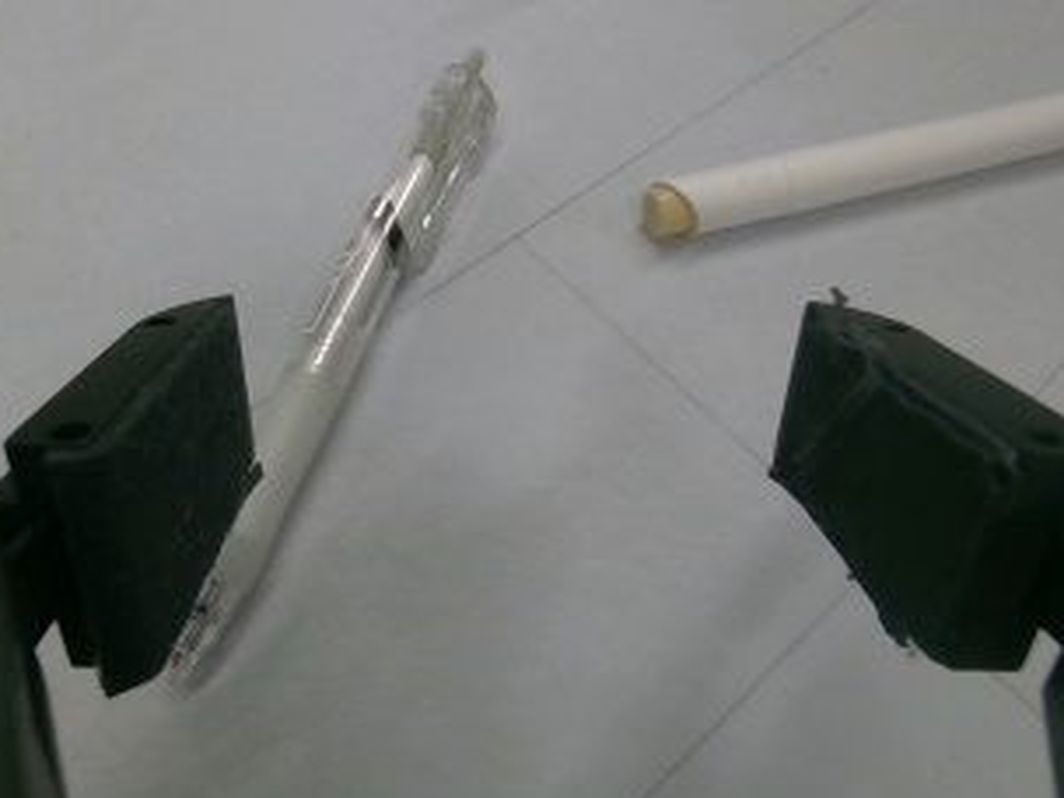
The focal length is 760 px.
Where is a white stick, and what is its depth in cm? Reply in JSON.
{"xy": [806, 180], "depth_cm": 15.7}
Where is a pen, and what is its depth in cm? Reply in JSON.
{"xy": [390, 250], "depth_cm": 15.0}
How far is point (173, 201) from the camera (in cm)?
16.5
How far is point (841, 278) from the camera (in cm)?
15.6
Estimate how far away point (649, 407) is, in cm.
14.2
